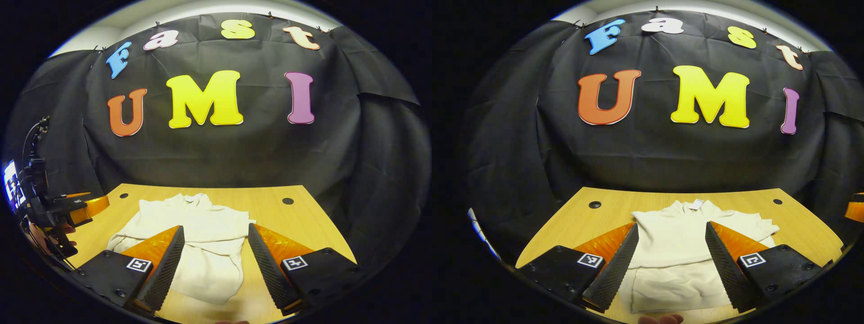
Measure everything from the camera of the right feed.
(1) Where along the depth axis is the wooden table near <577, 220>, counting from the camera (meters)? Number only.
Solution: 0.455
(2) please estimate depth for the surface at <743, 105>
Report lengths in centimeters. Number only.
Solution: 47.9
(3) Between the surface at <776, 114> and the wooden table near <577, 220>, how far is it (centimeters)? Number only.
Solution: 102.2
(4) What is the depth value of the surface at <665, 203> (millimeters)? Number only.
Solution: 576
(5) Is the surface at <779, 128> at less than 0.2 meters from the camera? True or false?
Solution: False.
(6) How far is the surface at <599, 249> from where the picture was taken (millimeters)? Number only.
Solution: 84
